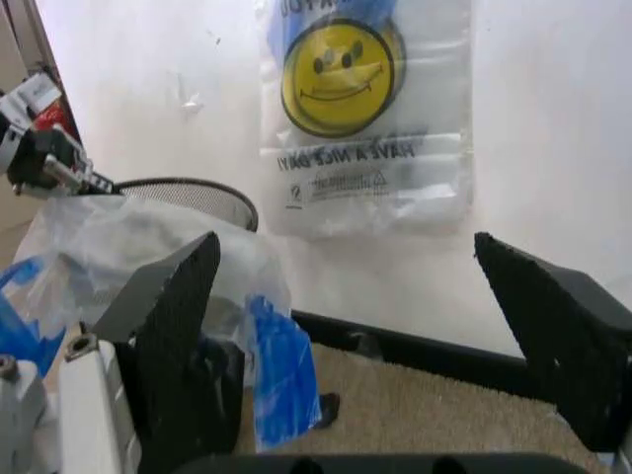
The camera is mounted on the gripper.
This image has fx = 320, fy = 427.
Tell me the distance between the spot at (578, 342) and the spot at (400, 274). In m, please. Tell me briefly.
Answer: Roughly 0.454 m.
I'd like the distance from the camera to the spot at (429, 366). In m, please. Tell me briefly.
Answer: Roughly 0.547 m from the viewpoint.
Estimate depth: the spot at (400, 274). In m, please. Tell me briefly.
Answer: Roughly 0.529 m from the viewpoint.
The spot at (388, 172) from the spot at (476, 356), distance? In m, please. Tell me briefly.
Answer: 0.266 m or so.
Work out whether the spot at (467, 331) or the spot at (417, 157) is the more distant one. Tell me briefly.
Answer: the spot at (467, 331)
